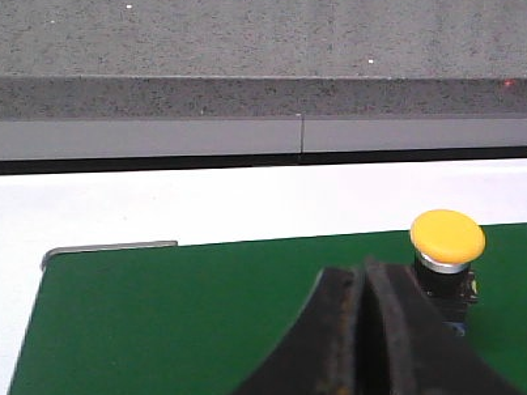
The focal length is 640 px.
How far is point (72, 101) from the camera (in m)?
0.541
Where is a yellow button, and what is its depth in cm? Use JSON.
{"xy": [446, 236], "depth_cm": 33.8}
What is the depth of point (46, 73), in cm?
52.7
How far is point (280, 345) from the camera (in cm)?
8.3
